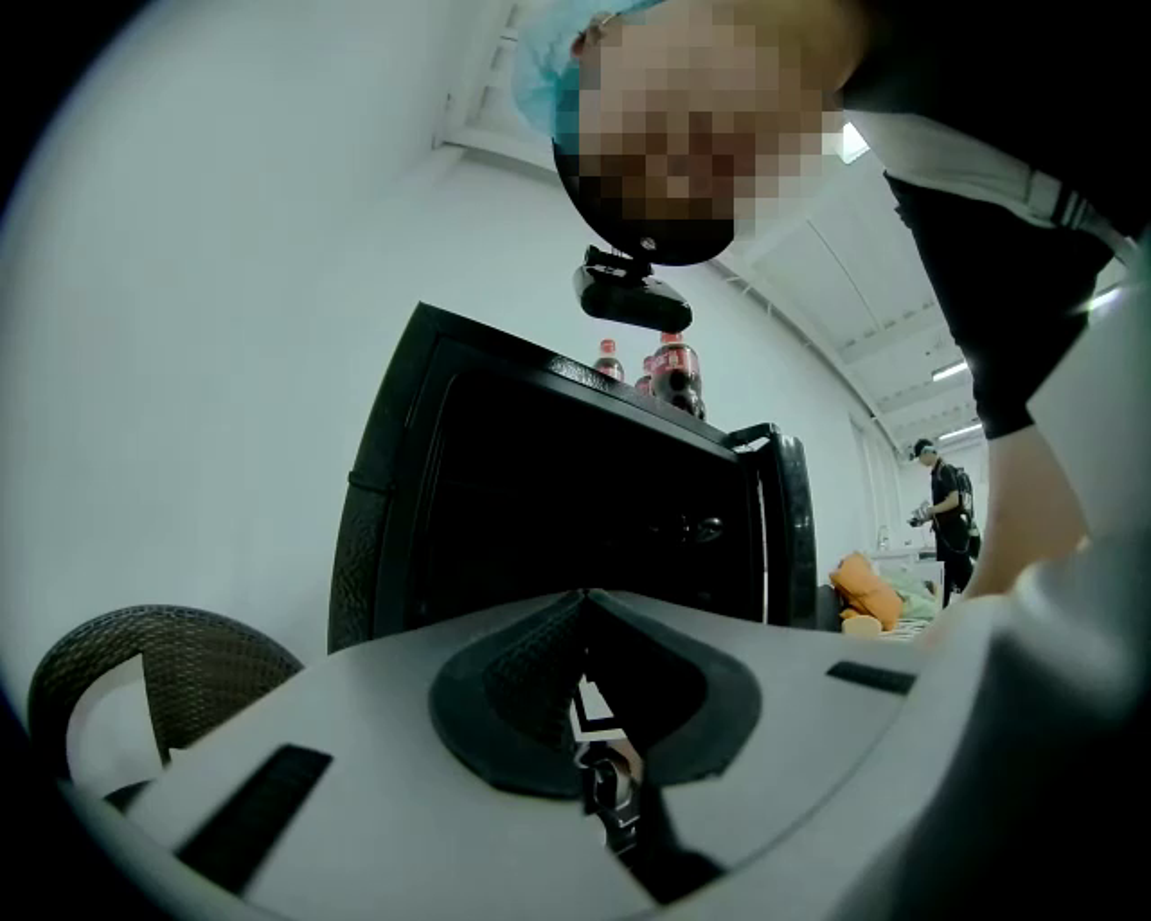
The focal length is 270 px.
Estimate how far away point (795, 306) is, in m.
1.66
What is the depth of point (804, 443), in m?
1.47
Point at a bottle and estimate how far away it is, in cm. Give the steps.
Position in the image: (677, 378)
Endpoints: (651, 375), (700, 375)
Span in the image = 700 - 651 = 49 px
True span: about 5.7 cm
Distance from the camera = focal length * true span / span in the image = 270 * 5.7 / 49 = 31.4 cm
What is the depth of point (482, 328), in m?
0.15
